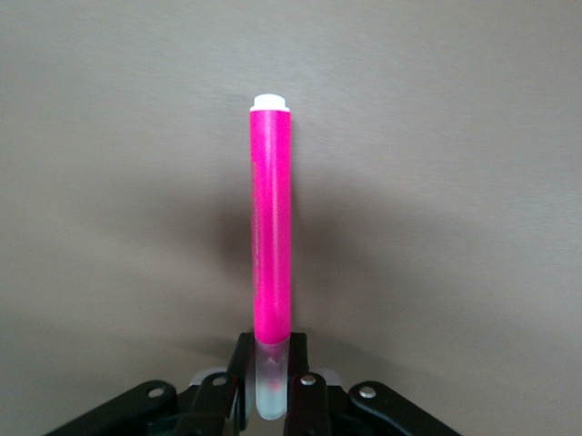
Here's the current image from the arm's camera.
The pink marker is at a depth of 125 mm.
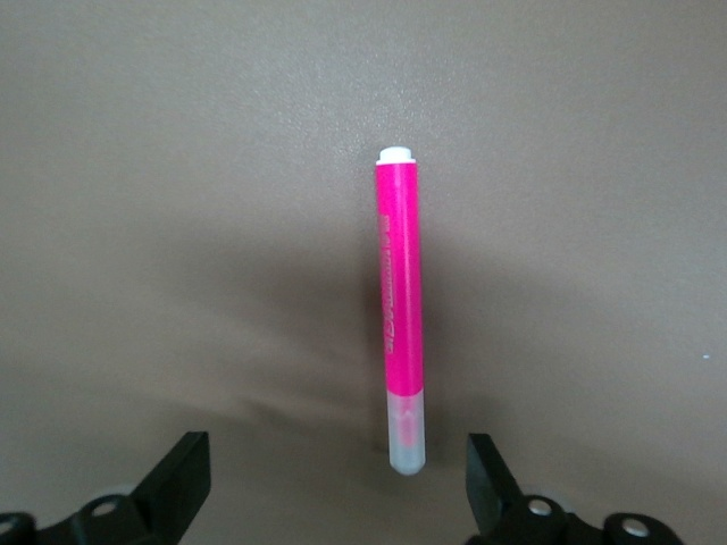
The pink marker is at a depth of 147 mm.
